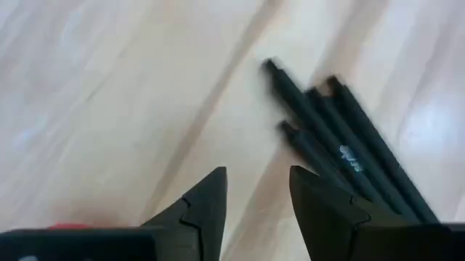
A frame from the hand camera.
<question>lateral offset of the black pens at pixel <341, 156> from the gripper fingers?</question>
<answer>right by 4.7 centimeters</answer>
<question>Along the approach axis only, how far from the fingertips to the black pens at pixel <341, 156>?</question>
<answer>1.7 centimeters</answer>
